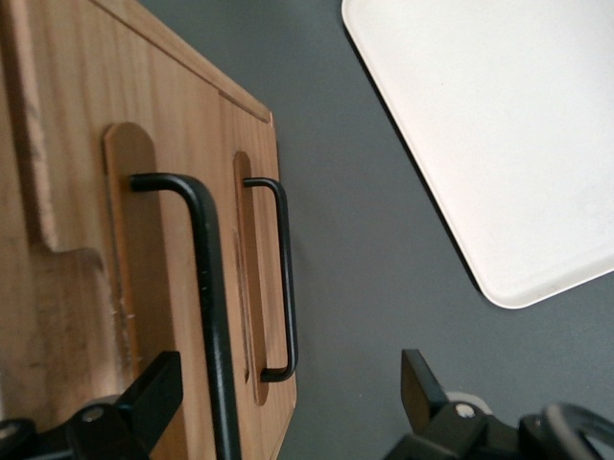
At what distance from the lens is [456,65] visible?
0.377 metres

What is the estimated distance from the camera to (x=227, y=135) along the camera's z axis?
27.3 centimetres

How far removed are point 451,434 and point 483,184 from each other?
34.9cm

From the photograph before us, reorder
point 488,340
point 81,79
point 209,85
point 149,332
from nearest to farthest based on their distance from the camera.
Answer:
1. point 81,79
2. point 149,332
3. point 209,85
4. point 488,340

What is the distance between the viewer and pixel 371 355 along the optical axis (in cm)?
43.3

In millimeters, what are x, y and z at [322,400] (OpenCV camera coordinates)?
(14, 207, 450)

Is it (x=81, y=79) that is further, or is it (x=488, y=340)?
(x=488, y=340)

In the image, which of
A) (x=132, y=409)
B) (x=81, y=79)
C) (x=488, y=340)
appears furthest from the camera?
(x=488, y=340)

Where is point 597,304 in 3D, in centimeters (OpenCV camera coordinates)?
(30.0, 7.8, 38.5)

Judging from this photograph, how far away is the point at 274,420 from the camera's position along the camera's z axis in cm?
34.8

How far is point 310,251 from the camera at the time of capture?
43.0 centimetres

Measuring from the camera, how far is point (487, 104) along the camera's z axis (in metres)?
0.377

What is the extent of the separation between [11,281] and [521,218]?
41.6 centimetres

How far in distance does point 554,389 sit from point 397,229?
0.246 meters

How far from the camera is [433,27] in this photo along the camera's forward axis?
376 millimetres

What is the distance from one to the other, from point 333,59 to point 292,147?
0.103 meters

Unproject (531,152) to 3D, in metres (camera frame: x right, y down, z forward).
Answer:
(0.225, -0.080, 0.376)

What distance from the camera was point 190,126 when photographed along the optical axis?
8.31 inches

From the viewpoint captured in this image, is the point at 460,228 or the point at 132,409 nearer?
the point at 132,409

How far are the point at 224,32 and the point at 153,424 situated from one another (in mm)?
415

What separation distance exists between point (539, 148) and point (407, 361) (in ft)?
1.128

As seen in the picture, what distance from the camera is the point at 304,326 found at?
0.443 m

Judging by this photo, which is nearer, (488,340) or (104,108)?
(104,108)
